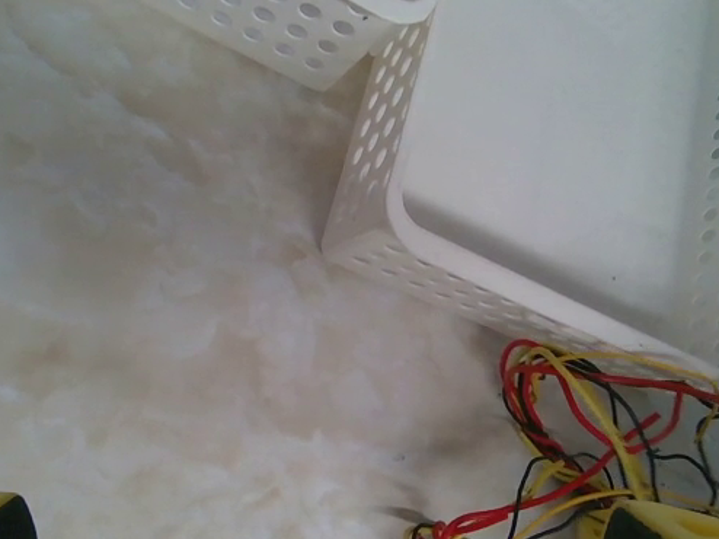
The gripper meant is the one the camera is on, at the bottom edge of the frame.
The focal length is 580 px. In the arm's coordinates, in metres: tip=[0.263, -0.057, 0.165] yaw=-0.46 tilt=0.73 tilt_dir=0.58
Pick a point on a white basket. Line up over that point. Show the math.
White basket: at (303, 19)
Where the gripper would land: (157, 454)
Offset right in the picture ~ 0.037 m
Offset up in the picture ~ 0.167 m
Picture right, in the arm's axes = (cos(yaw), sin(yaw)) = (cos(-0.46), sin(-0.46)) = (0.896, -0.444)
Picture up, in the arm's axes = (-sin(yaw), cos(yaw)) = (0.444, 0.896)
Move = offset right * picture right + offset up * picture up = 0.037 * (0.896, -0.444) + 0.167 * (0.444, 0.896) = (0.107, 0.133) m
Target = tip + move = (0.263, -0.057) + (0.107, 0.133) = (0.370, 0.076) m
Length of the move = sqrt(0.107**2 + 0.133**2) = 0.171 m
Lined up already (within 0.02 m)? 0.171 >= 0.02, so no
